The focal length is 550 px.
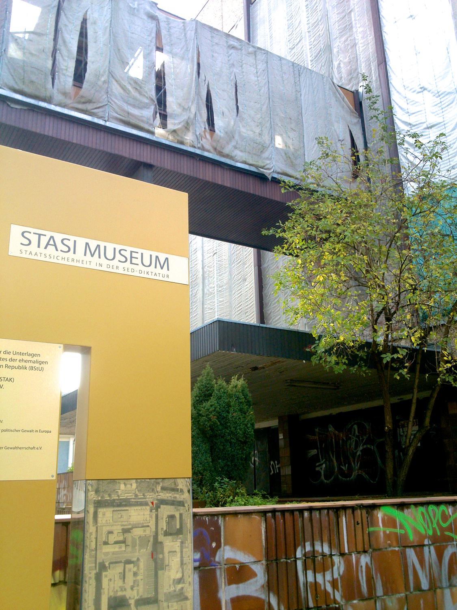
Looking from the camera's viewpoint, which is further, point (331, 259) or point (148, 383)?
point (331, 259)

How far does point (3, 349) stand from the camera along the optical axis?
451cm

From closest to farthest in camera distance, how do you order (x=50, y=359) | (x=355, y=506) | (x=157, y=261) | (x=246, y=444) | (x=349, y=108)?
(x=50, y=359) < (x=157, y=261) < (x=355, y=506) < (x=246, y=444) < (x=349, y=108)

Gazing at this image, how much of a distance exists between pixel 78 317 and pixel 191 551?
236 centimetres

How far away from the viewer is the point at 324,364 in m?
11.4

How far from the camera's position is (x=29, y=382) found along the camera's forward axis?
4.57 metres

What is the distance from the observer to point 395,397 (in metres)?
16.7

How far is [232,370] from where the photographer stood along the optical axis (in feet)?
42.2

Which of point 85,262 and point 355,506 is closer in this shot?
point 85,262

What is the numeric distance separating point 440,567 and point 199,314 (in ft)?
55.5

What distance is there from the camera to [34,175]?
16.4ft

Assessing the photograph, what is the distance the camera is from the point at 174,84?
13.5m

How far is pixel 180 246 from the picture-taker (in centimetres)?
572

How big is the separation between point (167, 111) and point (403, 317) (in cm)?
730

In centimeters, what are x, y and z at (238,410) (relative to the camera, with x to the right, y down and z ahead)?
(18, 182, 955)

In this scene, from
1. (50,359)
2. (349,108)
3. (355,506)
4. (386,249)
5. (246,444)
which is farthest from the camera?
(349,108)

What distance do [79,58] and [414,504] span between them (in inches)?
459

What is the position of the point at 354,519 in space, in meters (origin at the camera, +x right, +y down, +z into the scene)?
(1.68, 2.88, 7.42)

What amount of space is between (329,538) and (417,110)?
13727mm

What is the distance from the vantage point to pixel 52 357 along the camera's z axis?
470 cm

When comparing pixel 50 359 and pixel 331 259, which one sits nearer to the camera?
pixel 50 359

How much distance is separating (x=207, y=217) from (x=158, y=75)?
382 cm

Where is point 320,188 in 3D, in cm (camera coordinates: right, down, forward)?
(226, -287, 1362)
